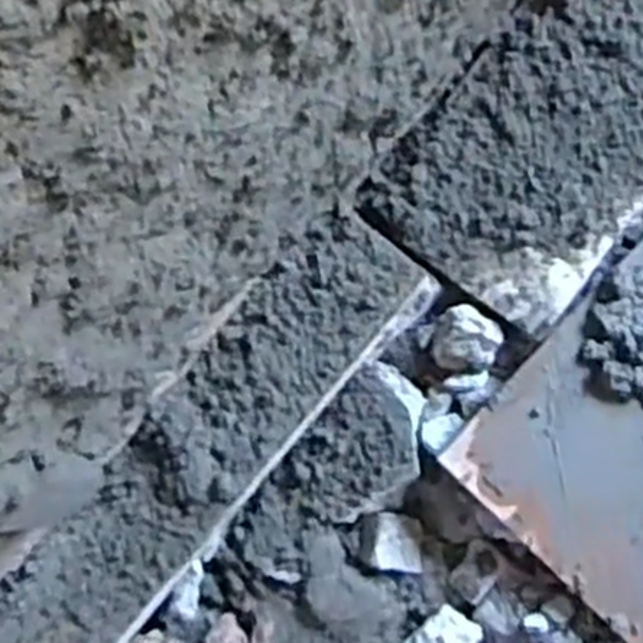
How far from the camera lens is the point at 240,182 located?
103.4 cm

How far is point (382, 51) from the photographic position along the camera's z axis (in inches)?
43.53

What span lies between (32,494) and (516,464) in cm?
63.3

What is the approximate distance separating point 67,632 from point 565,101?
3.313ft

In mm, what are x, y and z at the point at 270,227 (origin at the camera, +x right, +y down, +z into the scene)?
(-61, -115, 1233)

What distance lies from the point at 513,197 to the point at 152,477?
638 mm

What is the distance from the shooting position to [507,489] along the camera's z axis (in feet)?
4.492

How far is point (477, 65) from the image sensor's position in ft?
4.726

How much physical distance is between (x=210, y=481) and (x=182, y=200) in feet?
1.810

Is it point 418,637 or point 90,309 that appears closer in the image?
point 90,309

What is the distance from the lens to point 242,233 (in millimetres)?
1156

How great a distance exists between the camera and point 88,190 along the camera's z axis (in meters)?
0.778

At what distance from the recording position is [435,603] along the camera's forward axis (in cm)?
144.5

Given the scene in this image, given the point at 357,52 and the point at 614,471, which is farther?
the point at 614,471

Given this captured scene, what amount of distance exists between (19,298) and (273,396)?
62.6 cm

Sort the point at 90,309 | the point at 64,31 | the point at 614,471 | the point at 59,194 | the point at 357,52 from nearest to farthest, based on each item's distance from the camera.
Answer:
1. the point at 64,31
2. the point at 59,194
3. the point at 90,309
4. the point at 357,52
5. the point at 614,471

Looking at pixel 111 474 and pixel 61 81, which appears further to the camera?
pixel 111 474

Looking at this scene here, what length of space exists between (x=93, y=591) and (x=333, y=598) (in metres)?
0.327

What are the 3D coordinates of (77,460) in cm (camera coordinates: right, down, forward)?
(-28.0, 16.0, 120.8)

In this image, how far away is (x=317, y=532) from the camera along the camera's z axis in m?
1.461

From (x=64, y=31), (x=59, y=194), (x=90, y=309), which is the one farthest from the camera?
(x=90, y=309)

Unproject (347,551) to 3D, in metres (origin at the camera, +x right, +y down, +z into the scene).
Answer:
(0.039, 0.330, 1.463)

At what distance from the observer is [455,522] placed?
4.758 ft
